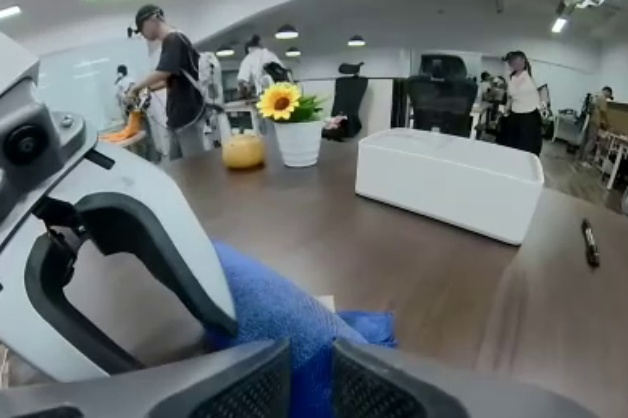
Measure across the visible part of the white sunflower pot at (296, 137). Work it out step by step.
Actual size ≈ 9.0 cm
Opposite edges: (278, 146), (319, 142)
Size in the image = √((319 - 278)² + (146 - 142)²) = 41 px
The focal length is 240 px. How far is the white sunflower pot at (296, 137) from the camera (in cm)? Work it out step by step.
Depth = focal length · actual size / size in the image = 240 · 9.0 / 41 = 52.7 cm
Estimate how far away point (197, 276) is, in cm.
10.4
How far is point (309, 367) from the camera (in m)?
0.115
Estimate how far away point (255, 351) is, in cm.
9.9
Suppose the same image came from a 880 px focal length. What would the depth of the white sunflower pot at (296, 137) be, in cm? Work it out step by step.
Depth = focal length · actual size / size in the image = 880 · 9.0 / 41 = 193.2 cm
